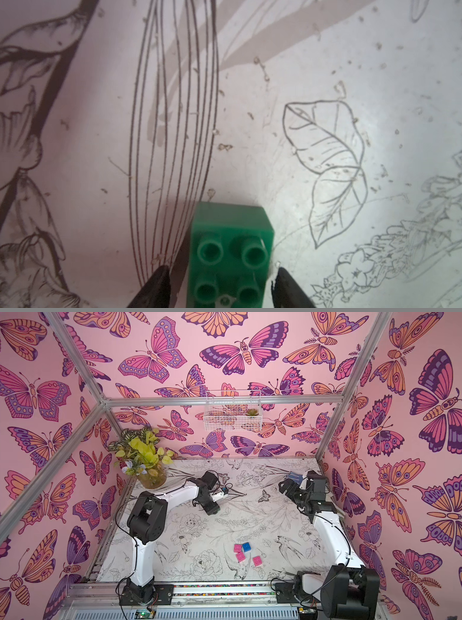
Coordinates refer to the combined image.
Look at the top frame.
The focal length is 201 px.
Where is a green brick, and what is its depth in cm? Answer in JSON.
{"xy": [227, 268], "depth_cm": 7.6}
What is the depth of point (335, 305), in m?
0.11
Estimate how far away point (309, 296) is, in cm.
10.5
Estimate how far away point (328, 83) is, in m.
0.08
